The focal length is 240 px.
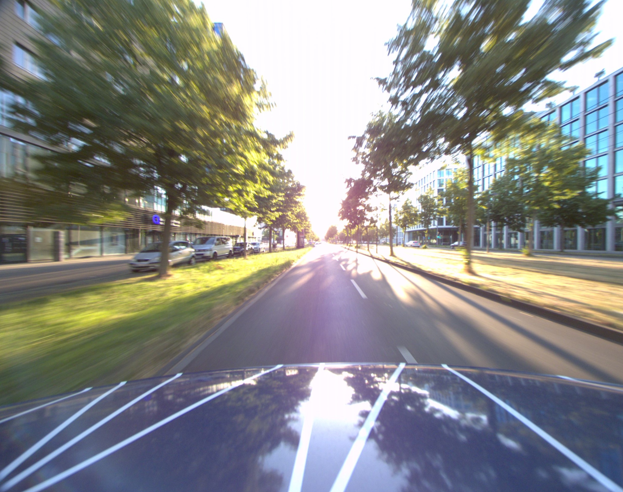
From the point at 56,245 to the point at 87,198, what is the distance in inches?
615

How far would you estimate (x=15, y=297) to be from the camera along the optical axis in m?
7.87

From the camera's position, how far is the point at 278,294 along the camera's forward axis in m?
7.77

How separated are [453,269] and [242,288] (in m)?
9.93

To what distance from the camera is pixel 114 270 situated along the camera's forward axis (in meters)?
14.2

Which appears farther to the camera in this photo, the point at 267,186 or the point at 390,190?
the point at 390,190

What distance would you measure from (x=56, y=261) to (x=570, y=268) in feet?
105

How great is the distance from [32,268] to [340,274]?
17666 mm

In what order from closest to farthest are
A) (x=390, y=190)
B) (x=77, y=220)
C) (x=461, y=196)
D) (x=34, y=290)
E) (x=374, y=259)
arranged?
(x=77, y=220) < (x=34, y=290) < (x=390, y=190) < (x=374, y=259) < (x=461, y=196)

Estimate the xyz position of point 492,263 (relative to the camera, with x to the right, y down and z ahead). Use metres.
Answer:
(10.63, 1.05, 13.45)

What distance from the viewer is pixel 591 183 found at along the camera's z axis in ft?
81.7

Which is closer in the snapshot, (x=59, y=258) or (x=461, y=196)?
(x=59, y=258)

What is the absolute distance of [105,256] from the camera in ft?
72.9

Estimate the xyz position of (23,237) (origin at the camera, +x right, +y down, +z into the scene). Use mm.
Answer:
(-18678, -543, 16404)

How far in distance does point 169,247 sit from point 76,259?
53.6 ft

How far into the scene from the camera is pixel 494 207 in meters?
36.5

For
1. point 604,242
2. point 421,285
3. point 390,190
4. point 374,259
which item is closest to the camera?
point 421,285

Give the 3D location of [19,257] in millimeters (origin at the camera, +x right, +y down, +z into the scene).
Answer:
(-21551, 875, 18700)

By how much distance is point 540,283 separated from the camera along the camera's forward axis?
7805 mm

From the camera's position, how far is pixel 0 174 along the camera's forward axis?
606 inches

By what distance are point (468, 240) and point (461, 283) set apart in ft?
8.01

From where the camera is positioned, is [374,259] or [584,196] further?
[584,196]

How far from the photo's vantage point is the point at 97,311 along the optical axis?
5793mm
